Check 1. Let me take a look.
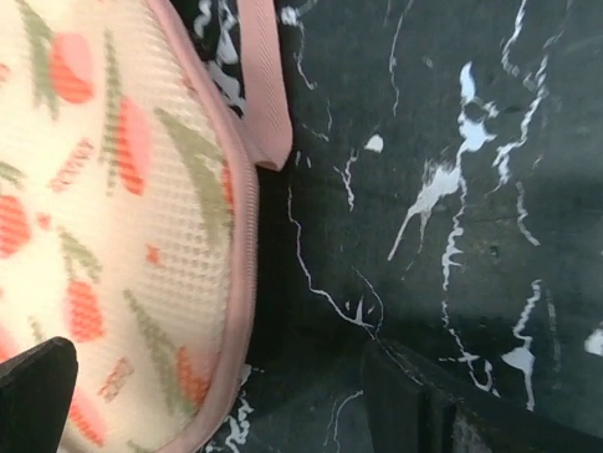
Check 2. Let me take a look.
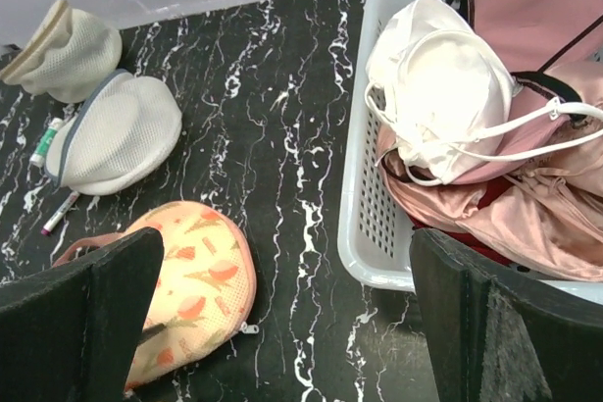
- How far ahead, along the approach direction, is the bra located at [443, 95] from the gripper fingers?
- 199mm.
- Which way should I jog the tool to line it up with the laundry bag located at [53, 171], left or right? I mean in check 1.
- Left.
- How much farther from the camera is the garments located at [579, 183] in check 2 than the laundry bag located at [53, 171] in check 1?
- 164mm.
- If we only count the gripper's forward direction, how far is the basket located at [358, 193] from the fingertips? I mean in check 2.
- 141mm.
